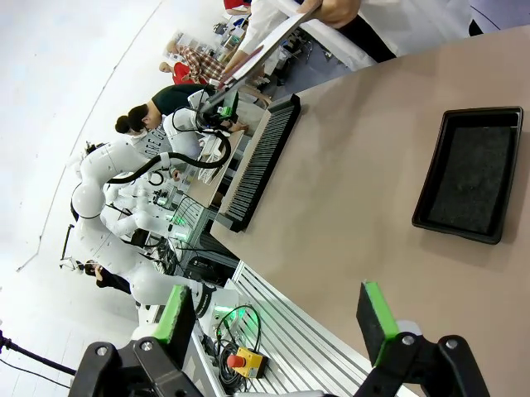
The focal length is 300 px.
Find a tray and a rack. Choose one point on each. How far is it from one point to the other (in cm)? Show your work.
Tray: at (431, 199), depth ≈ 37.8 cm
Rack: at (261, 161), depth ≈ 97.2 cm
Gap across the image ≈ 28.2 cm
Depth gap = 97.2 - 37.8 = 59.4 cm
Total distance = sqrt(gap across the image^2 + depth gap^2) = sqrt(28.2^2 + 59.4^2) = 65.8 cm
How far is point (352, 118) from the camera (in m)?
0.662
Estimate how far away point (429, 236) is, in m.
0.376
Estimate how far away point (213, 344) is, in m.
1.052
